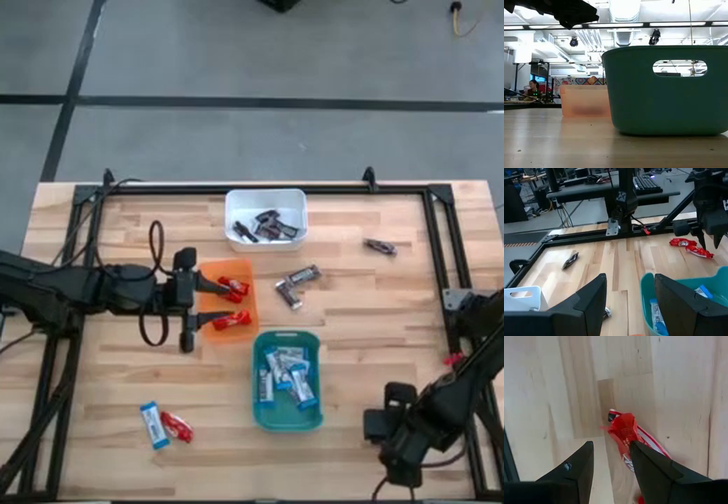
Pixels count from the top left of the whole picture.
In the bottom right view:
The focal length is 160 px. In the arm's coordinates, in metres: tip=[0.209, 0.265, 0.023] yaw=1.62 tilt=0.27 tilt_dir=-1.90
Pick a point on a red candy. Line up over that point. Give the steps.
Red candy: at (629, 437)
Where the gripper would land: (620, 440)
Offset right in the image ≈ 0.006 m
Offset up in the image ≈ 0.003 m
Image right, in the arm's axes = (cos(yaw), sin(yaw)) = (cos(1.62), sin(1.62)) = (-0.049, 0.999)
Image up, in the arm's axes = (-sin(yaw), cos(yaw)) = (-0.999, -0.049)
Move = offset right * image right + offset up * image up = 0.006 * (-0.049, 0.999) + 0.003 * (-0.999, -0.049) = (-0.003, 0.006) m
New position = tip + move = (0.209, 0.265) + (-0.003, 0.006) = (0.206, 0.271) m
Length of the move = sqrt((-0.003)^2 + 0.006^2) = 0.007 m
Lined up before moving (within 0.02 m)? 0.007 < 0.02, so yes
